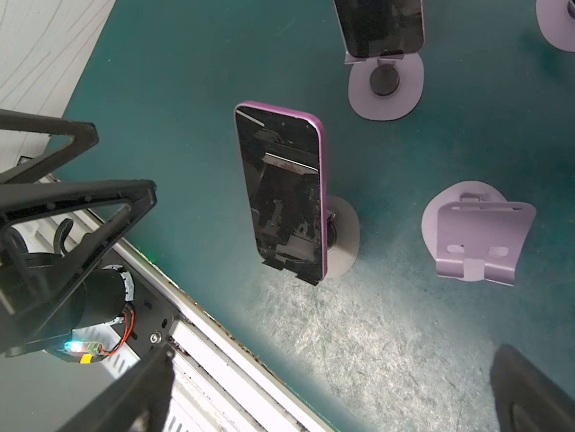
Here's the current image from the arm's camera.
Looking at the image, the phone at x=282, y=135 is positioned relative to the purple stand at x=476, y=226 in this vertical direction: up.
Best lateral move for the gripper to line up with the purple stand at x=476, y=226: right.
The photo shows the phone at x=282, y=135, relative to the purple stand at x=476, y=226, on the left.
